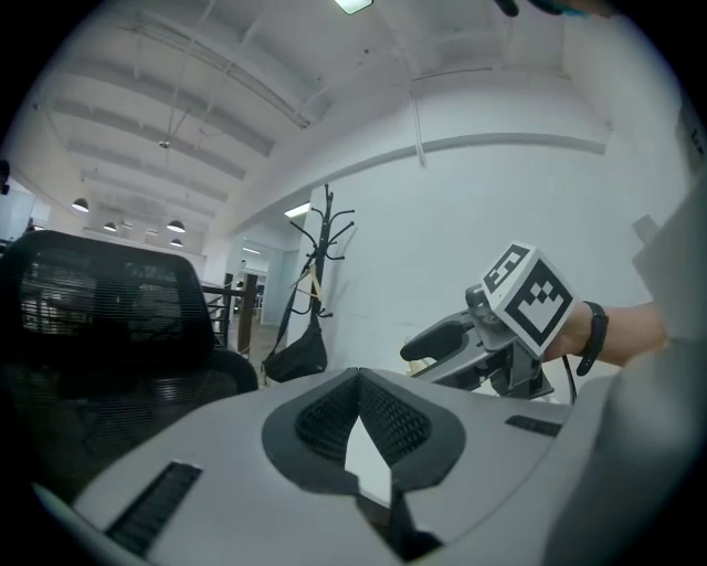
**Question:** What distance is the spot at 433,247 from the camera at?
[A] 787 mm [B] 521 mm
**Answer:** A

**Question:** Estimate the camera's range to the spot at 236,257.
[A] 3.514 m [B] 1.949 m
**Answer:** A

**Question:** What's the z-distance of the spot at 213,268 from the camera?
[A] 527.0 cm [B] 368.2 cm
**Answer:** B

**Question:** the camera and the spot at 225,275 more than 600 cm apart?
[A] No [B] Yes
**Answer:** A

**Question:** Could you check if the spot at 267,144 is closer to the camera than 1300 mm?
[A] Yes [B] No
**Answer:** B

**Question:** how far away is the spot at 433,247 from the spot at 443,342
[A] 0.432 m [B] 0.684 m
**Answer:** B

